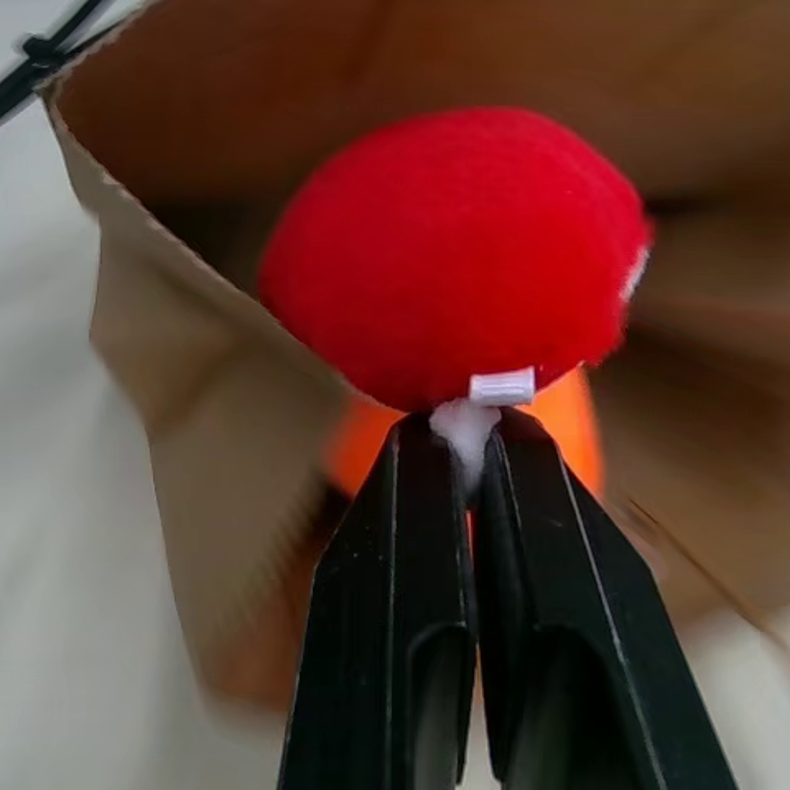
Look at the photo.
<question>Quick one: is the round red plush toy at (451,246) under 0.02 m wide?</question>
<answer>nope</answer>
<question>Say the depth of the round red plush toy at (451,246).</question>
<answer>8.3 cm</answer>
